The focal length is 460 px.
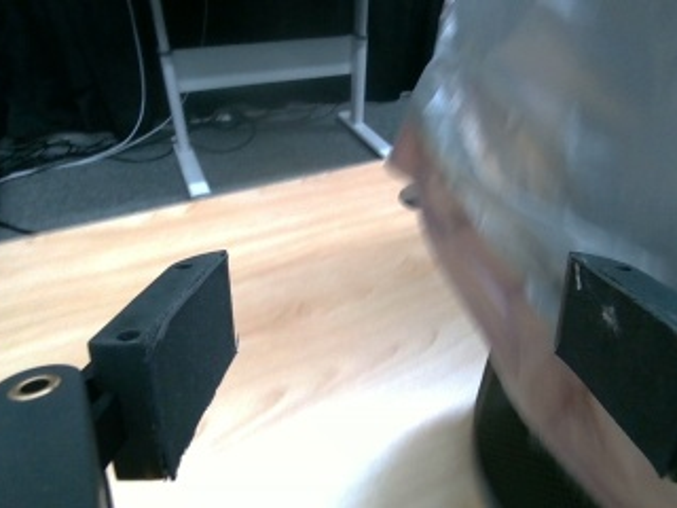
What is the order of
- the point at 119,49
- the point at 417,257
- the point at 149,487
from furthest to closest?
the point at 119,49
the point at 417,257
the point at 149,487

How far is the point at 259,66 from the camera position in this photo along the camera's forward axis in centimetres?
173.7

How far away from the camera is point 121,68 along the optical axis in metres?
1.731

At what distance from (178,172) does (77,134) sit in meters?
0.514

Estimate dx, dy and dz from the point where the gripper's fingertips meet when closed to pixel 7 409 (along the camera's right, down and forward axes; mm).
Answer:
(-55, 12, -54)

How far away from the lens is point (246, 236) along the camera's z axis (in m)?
0.410

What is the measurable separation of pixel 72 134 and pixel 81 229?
5.712 feet

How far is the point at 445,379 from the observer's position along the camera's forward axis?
0.299 m

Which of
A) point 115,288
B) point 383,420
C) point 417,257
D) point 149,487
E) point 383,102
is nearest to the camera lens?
point 149,487

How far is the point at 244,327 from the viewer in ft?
1.085

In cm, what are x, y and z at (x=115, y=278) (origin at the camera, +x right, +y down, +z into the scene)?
(-17.6, 1.9, 36.7)

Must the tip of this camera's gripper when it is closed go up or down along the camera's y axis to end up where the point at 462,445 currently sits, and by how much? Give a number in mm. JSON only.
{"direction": "down", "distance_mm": 104}

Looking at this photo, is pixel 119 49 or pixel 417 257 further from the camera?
pixel 119 49

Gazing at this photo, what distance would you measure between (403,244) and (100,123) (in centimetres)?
185.6

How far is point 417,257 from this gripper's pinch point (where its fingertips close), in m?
0.285

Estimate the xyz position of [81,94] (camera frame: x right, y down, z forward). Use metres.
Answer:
(-0.988, -0.615, 1.781)

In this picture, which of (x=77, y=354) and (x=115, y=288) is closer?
(x=77, y=354)

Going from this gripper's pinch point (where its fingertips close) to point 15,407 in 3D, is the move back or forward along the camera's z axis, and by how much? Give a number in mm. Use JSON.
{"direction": "back", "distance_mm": 53}

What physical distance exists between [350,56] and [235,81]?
477 millimetres

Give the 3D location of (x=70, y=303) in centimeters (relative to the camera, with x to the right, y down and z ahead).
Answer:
(-19.9, 3.7, 34.5)

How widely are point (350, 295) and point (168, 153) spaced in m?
1.676

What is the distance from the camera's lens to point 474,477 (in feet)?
0.823

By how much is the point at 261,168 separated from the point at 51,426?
5.751 feet

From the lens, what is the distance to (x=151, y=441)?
0.072 meters

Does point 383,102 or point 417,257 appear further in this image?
point 383,102

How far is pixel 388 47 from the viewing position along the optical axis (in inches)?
83.51

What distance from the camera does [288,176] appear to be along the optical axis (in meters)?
1.717
